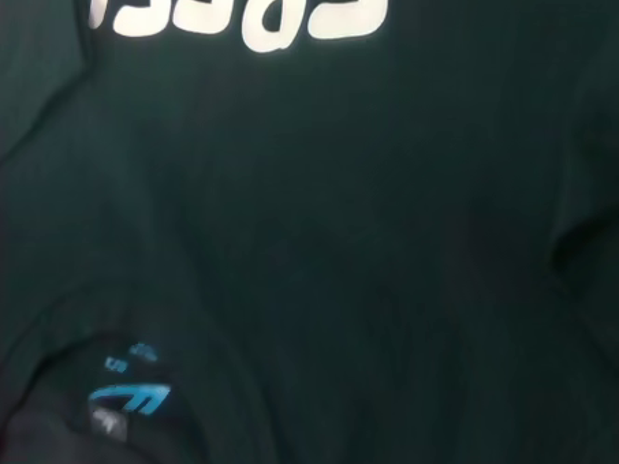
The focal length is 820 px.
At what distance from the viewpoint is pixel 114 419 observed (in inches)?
12.66

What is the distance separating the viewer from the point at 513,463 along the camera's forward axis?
0.219 metres

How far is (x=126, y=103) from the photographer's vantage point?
35.8 centimetres

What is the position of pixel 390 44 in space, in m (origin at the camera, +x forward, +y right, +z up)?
(0.269, 0.026, 0.062)

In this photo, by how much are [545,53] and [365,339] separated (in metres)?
0.101

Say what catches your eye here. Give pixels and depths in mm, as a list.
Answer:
- label (130, 400): 318 mm

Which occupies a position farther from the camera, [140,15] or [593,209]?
[140,15]

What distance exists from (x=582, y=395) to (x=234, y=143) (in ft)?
0.521

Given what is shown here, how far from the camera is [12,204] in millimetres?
399

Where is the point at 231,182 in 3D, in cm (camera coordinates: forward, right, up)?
(30.8, -2.9, 1.9)

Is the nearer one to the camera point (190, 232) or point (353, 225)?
point (353, 225)

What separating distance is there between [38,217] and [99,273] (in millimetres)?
56

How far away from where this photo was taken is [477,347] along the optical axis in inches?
9.09

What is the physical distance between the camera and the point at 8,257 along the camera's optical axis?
39.2 centimetres

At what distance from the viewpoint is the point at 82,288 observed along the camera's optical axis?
0.353m

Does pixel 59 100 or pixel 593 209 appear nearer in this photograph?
pixel 593 209

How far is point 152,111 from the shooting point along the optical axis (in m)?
0.346

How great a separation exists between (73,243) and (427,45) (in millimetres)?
185
